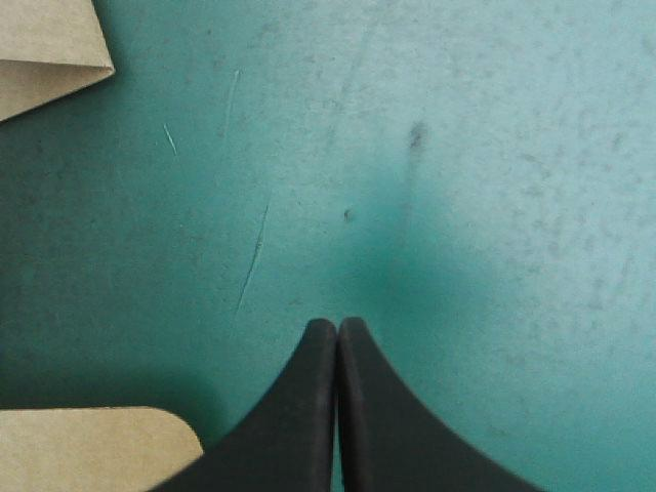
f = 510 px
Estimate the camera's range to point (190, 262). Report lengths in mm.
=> 201
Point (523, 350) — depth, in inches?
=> 7.3
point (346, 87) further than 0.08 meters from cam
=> yes
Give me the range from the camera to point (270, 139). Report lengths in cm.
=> 19.3
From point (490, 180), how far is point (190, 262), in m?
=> 0.118
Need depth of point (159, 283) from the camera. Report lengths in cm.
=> 20.3
